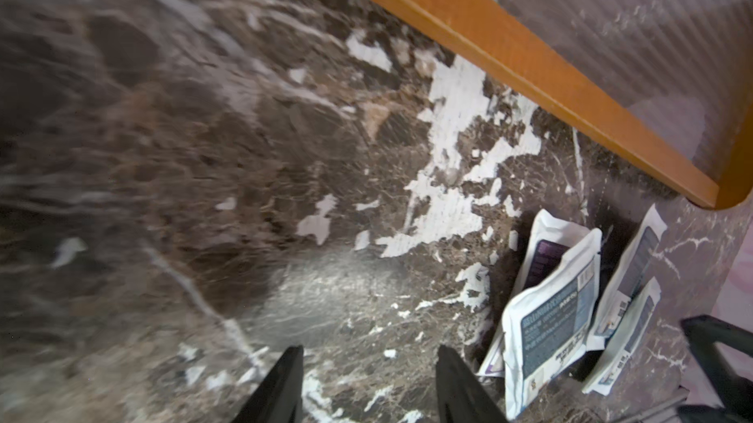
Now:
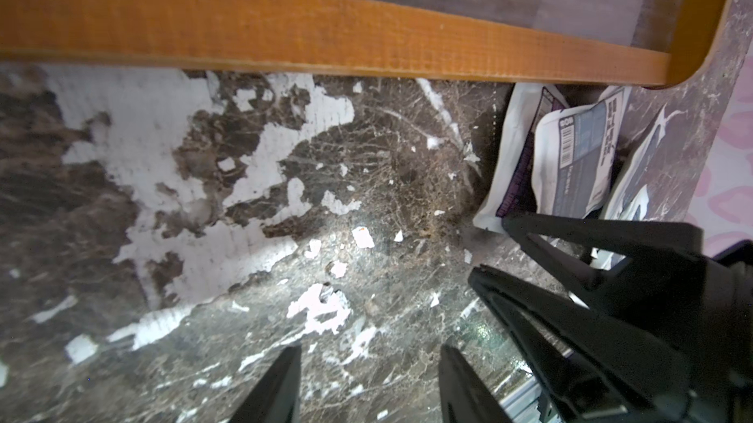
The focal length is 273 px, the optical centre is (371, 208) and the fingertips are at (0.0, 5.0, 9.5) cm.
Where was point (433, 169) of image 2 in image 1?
[563, 209]
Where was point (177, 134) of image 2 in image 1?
[464, 123]
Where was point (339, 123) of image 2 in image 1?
[531, 153]
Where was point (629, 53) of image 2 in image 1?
[697, 173]
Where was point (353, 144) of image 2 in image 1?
[532, 170]
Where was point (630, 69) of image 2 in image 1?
[697, 185]
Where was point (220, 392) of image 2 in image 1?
[399, 322]
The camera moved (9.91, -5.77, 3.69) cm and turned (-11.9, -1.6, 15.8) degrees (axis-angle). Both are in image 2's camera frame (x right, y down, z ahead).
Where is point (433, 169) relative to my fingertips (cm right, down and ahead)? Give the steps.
In image 1: (563, 209)
Lens distortion: small
Without the rotation = (563, 209) rotated by (11.9, 1.6, -15.8) degrees = (568, 94)
Parallax in x = 568 - 433 = 135 px
Pixels from centre = 568 - 371 = 197 px
Depth = (focal length * move right - pixels from centre * move ahead) / parallax = (273 * 9.91 - 197 * 3.69) / 135 = (2705.43 - 726.93) / 135 = 1978.5 / 135 = 14.7 cm
Right of the camera = (x - centre x) * depth / focal length = (433 - 371) * 14.7 / 273 = 3.3 cm
Down from the camera = (y - centre y) * depth / focal length = (169 - 208) * 14.7 / 273 = -2.1 cm
From the fingertips = (right, down, depth) - fingertips = (3.3, -2.1, 14.7) - (0.0, 5.0, 9.5) = (3.3, -7.1, 5.2) cm
Would the fingertips close on that exact spot? no
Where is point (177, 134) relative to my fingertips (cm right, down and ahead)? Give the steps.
In image 1: (464, 123)
Lens distortion: small
Without the rotation = (464, 123) rotated by (11.9, 1.6, -15.8) degrees = (445, 28)
Parallax in x = 445 - 177 = 268 px
Pixels from centre = 445 - 371 = 74 px
Depth = (focal length * move right - pixels from centre * move ahead) / parallax = (273 * 9.91 - 74 * 3.69) / 268 = (2705.43 - 273.06) / 268 = 2432.37 / 268 = 9.1 cm
Right of the camera ~ -6.5 cm
Down from the camera ~ -2.3 cm
From the fingertips = (right, down, depth) - fingertips = (-6.5, -2.3, 9.1) - (0.0, 5.0, 9.5) = (-6.5, -7.3, -0.4) cm
Would the fingertips close on that exact spot? no
